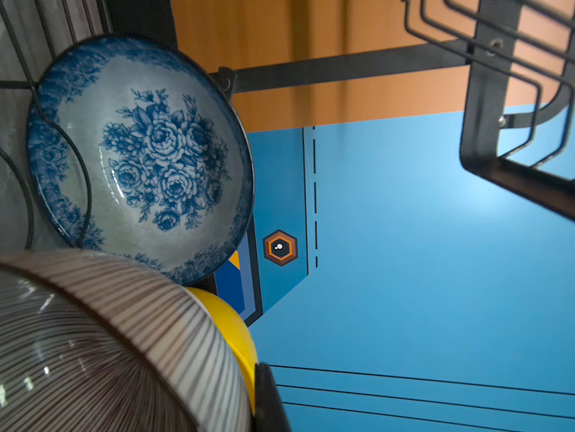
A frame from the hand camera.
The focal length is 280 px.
> What's the camera depth reading for the point at 286,425? Answer in inches.
2.8
> What's the camera depth reading for the point at 343,333? Answer in inches.
15.5
> What's the camera depth reading for the point at 182,208? Answer in inches.
7.0
> What's the camera depth reading for the point at 243,225? Answer in inches.
5.4
> What's the camera depth reading for the point at 431,139? Answer in inches.
12.0
> What's the camera depth reading for the point at 323,324? Answer in inches.
15.4
> the camera and the point at 94,216 less than 11 in apart? True or false?
True.
> Kindly provide the distance between the point at 323,324 and the point at 243,225. Answer in inches.
11.6
